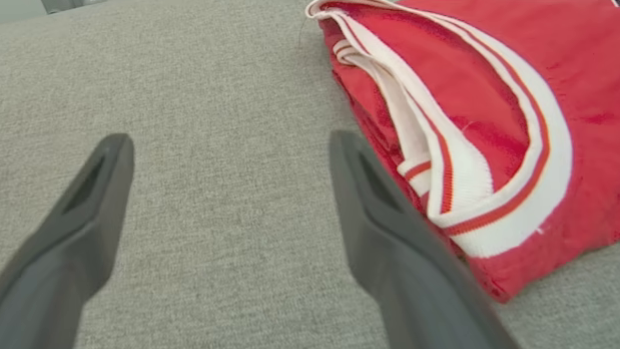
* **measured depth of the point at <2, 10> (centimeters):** 61
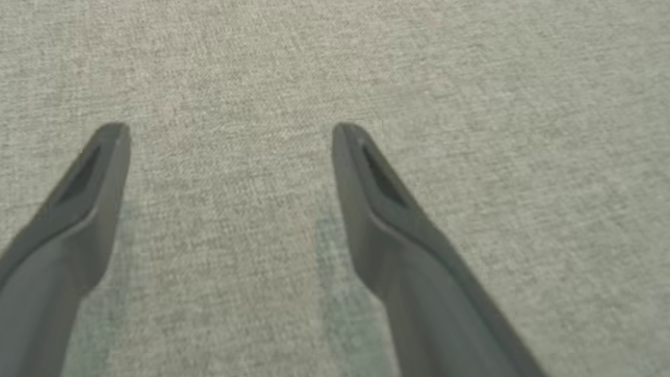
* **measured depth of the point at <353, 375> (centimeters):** 10
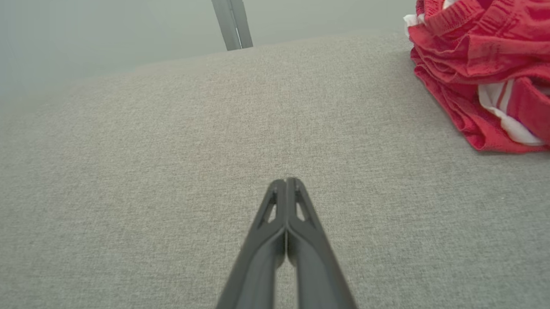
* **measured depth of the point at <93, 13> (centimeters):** 60
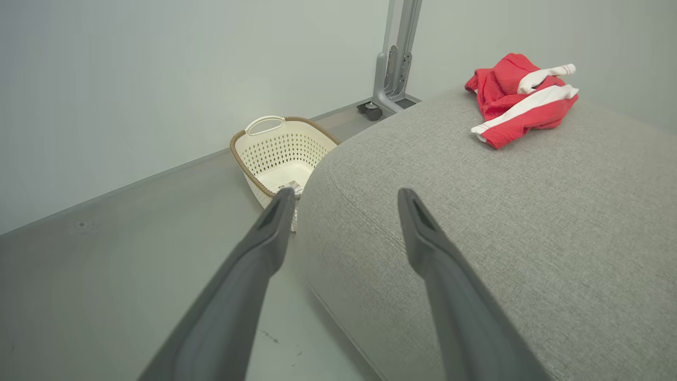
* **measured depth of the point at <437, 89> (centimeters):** 89
